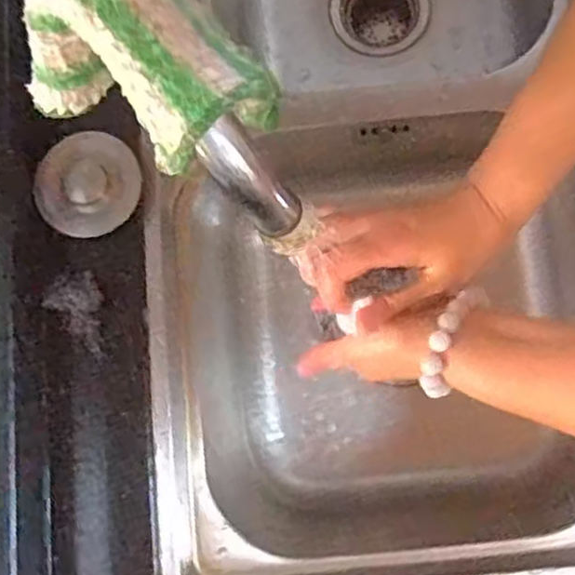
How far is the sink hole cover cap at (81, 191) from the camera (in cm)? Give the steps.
Opposite edges: (33, 185), (143, 185)
Physical size ≈ 8.9 cm
Size in the image = 143 - 33 = 110 px
Focal length ≈ 720 px
Depth = focal length * physical size / size in the image = 720 * 8.9 / 110 = 58.3 cm
